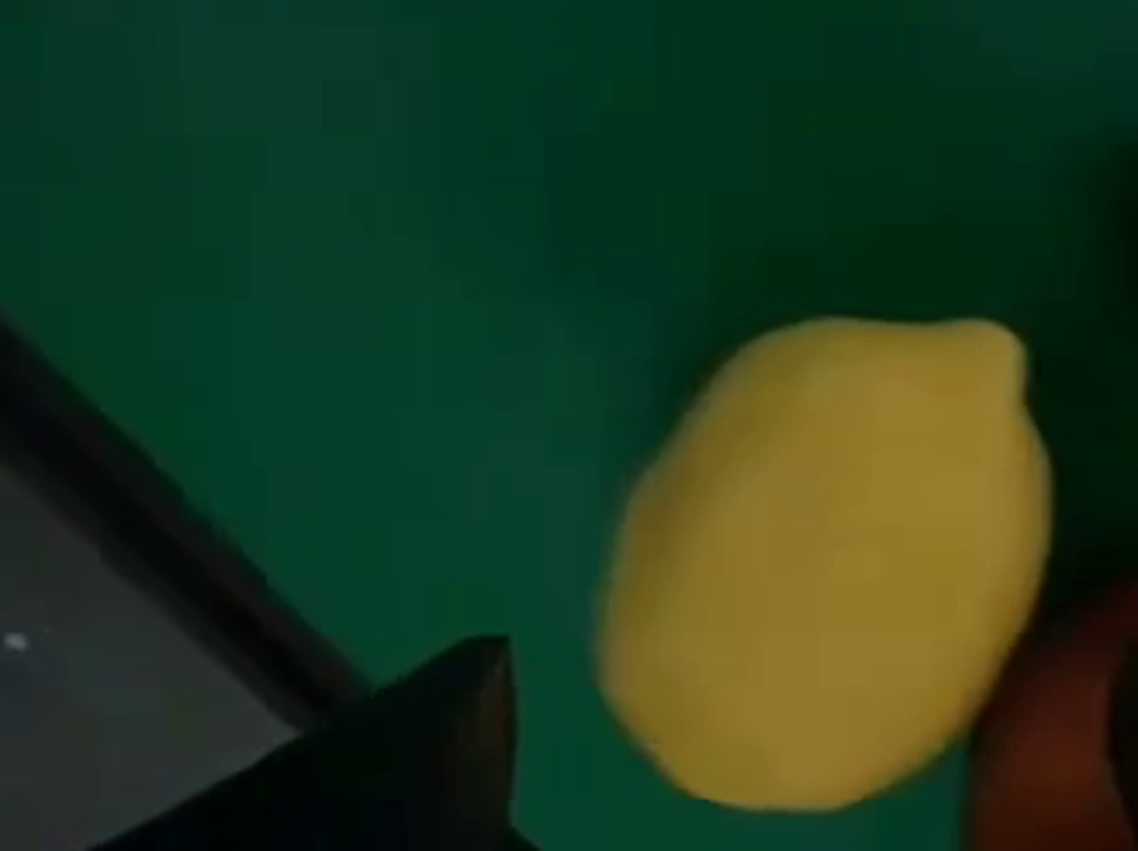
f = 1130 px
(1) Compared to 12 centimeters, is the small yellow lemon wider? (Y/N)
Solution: N
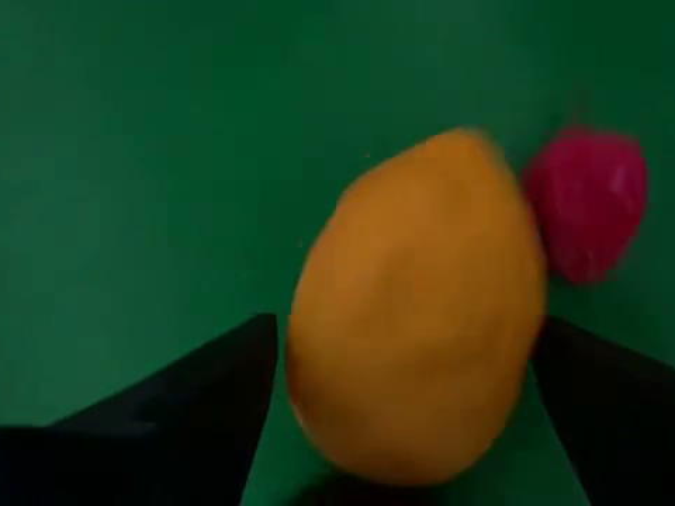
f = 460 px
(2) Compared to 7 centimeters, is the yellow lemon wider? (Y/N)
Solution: N
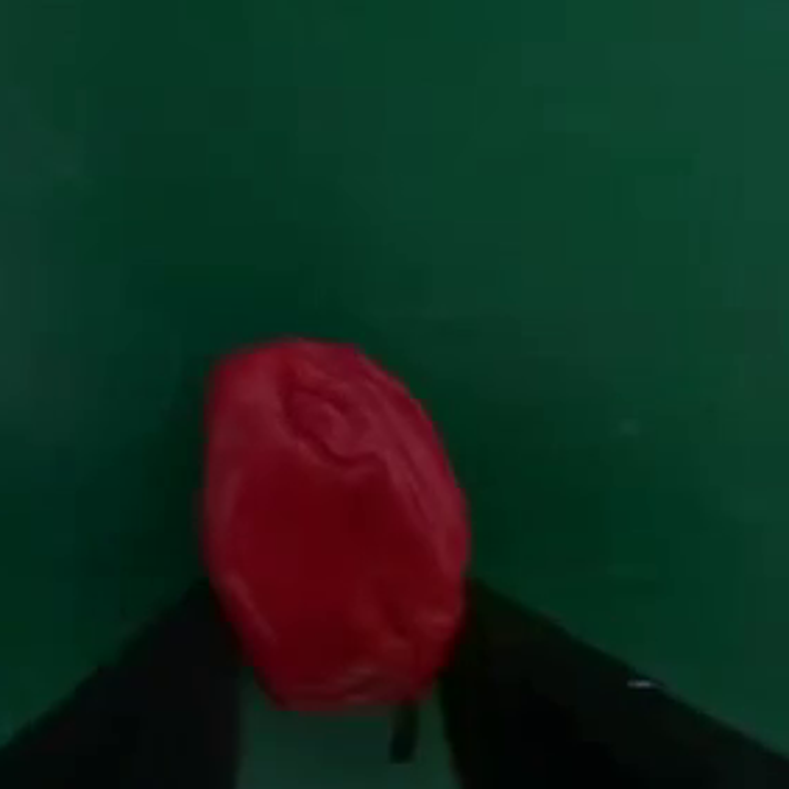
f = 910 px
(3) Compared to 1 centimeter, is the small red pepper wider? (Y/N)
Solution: Y
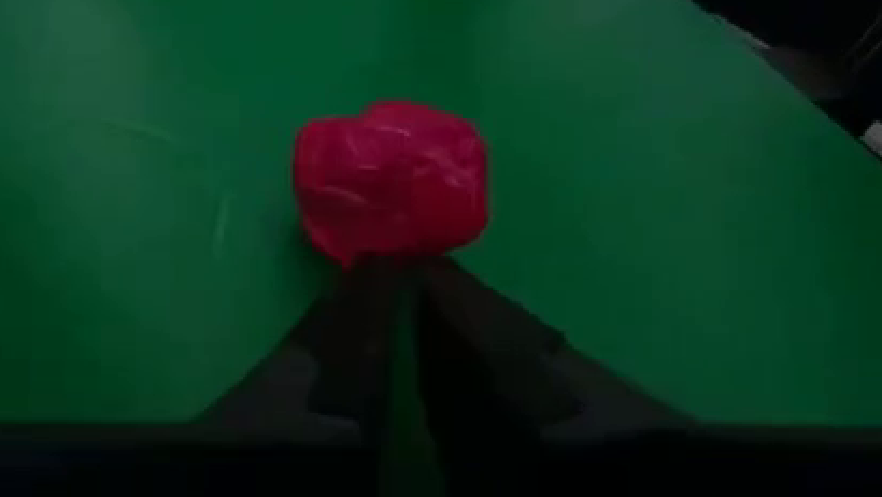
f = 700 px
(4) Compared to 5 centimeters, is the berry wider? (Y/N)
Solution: N
